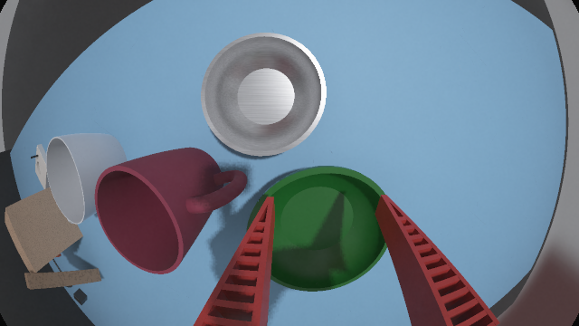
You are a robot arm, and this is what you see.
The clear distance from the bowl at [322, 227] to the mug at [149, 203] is 1.6 centimeters.
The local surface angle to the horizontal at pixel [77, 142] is 89°.
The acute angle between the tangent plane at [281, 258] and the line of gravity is 39°.
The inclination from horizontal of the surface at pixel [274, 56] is 41°.
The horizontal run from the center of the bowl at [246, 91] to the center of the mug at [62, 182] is 21.8 centimeters.
